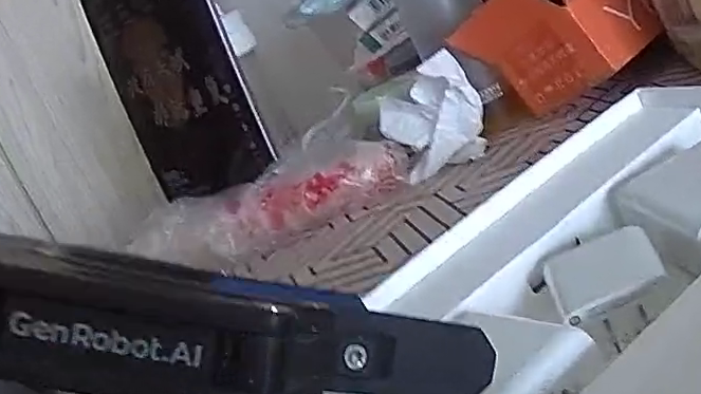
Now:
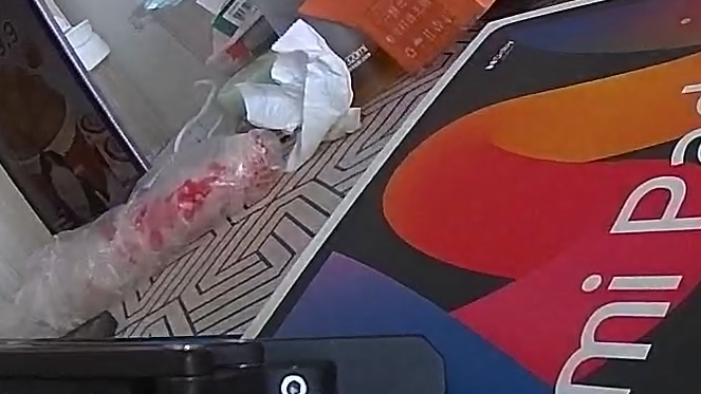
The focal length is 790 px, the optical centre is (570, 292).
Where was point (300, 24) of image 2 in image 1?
[444, 53]
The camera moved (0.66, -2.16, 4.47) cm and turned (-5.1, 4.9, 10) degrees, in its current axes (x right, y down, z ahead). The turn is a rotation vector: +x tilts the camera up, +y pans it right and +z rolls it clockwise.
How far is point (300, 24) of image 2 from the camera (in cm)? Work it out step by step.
Same point in image 1: (444, 53)
Lens distortion: too large to triangulate
Depth by eye ≈ 44.5 cm
